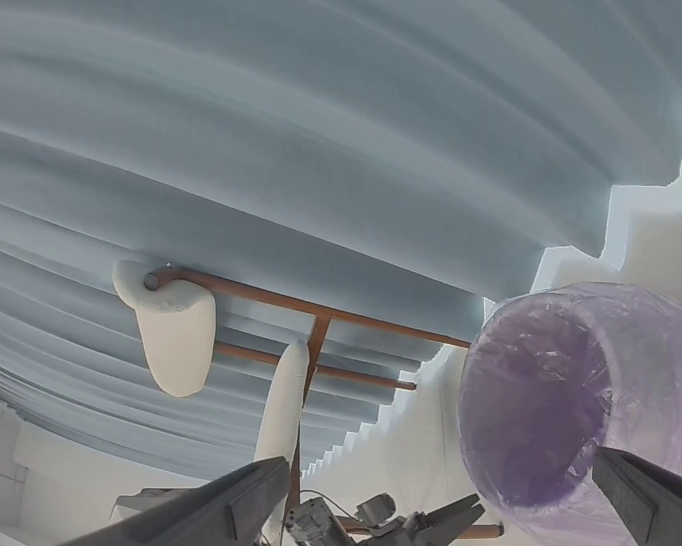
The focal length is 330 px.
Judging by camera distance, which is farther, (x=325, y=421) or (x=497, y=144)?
(x=325, y=421)

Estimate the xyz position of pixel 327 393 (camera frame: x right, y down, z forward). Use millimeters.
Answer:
(-55, 385, 1054)

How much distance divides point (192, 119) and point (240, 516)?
0.527 metres

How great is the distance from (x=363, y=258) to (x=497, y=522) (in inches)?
23.70

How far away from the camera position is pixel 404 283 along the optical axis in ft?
2.208

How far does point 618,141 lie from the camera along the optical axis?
33.2 cm

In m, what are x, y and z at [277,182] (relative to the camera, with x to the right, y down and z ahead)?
(-0.097, -0.132, 0.499)

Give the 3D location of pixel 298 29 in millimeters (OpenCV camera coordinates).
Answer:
(-66, -282, 355)

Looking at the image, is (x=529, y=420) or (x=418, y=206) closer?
(x=529, y=420)

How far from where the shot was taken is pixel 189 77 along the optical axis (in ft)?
1.368

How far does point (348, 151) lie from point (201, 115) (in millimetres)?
225

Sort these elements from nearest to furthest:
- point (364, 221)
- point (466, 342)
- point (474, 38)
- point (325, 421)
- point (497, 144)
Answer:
point (474, 38) < point (497, 144) < point (364, 221) < point (466, 342) < point (325, 421)

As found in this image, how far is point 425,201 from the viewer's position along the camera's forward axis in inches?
21.02

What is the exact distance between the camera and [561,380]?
354 mm

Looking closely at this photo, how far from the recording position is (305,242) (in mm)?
641

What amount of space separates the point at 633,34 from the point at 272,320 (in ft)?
2.856

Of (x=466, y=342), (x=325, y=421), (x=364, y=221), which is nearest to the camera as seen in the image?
(x=364, y=221)

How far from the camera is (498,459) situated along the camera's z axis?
0.307 meters

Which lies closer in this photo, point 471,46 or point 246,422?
point 471,46

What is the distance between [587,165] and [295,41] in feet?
1.537

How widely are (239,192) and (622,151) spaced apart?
1.835 feet

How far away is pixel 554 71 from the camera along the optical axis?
285mm

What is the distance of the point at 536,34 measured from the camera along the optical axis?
25.9 centimetres
